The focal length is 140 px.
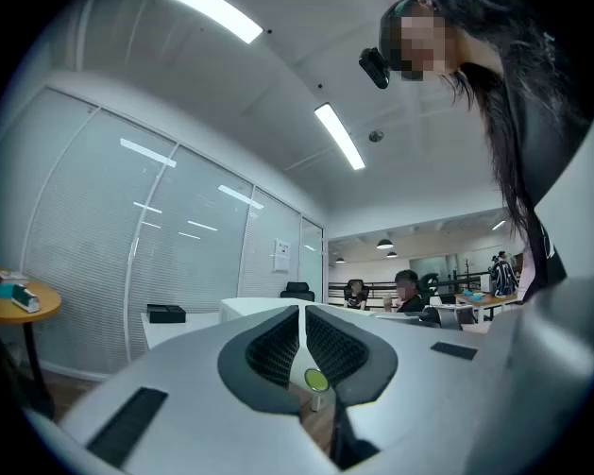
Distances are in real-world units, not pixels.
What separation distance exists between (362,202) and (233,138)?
2.663m

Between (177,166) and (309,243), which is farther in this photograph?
(309,243)

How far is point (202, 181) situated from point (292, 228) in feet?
4.805

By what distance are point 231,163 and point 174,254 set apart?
48.82 inches

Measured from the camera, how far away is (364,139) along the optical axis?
214.5cm

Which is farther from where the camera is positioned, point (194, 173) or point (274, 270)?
point (274, 270)

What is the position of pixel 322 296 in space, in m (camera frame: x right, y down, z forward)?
(0.534, 1.234, 2.848)

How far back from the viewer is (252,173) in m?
1.842

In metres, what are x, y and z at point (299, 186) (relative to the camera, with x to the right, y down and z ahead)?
(0.053, -0.997, 2.696)

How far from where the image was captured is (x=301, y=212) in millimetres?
2599

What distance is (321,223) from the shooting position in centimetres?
313.5

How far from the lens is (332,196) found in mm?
3375

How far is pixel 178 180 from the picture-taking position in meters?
1.095

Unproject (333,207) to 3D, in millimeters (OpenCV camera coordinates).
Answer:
(877, -724, 3307)

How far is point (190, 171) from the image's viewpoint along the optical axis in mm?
1196

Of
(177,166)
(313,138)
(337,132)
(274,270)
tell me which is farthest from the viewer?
(313,138)

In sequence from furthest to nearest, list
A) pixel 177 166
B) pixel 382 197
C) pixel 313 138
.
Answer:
pixel 382 197
pixel 313 138
pixel 177 166

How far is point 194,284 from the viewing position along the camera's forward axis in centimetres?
111.2

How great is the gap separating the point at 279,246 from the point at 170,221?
4.494 feet

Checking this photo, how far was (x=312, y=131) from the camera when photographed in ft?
6.808

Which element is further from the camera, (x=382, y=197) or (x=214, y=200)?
(x=382, y=197)

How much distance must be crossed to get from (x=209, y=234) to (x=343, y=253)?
470.1 centimetres

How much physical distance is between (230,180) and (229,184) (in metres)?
0.066
